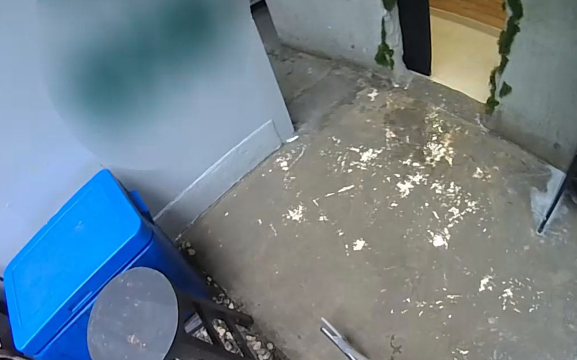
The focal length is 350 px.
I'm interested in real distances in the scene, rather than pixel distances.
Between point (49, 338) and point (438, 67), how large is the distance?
2.51 metres

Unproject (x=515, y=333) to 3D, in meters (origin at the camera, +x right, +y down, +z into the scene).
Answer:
(0.938, 0.586, 1.084)

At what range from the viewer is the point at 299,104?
7.526 ft

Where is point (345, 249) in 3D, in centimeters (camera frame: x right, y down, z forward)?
(26.1, 31.3, 155.1)

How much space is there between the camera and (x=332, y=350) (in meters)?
1.24

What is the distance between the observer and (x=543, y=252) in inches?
49.67

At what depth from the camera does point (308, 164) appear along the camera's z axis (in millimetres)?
1934

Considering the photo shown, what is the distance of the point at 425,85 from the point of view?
2143 millimetres

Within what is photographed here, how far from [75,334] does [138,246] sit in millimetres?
421

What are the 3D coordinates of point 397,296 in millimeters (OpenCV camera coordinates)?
(459, 475, 1334)

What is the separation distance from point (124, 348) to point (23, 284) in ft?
2.10

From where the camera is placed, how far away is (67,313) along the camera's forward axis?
89.2cm

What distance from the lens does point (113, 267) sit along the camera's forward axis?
0.96m

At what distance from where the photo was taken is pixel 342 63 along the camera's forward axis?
2.53 m

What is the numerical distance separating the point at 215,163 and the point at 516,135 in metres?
1.63

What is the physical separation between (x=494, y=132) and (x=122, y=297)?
6.449 feet

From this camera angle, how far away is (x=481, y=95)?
6.576 ft

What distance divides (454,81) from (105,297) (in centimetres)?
226.5
